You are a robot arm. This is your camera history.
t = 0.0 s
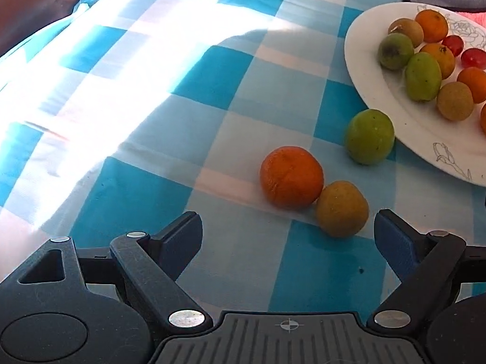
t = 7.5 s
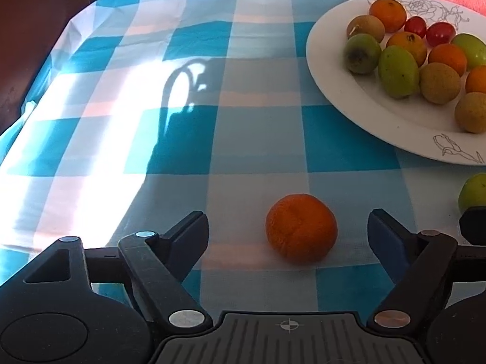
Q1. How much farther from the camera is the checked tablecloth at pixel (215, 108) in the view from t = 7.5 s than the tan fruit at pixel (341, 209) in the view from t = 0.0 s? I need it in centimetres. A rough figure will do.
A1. 7 centimetres

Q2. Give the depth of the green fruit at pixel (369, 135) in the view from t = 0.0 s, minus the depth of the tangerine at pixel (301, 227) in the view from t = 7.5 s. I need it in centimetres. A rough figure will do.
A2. 4 centimetres

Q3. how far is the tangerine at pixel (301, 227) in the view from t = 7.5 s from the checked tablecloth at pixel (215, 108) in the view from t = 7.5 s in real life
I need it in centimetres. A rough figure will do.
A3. 11 centimetres

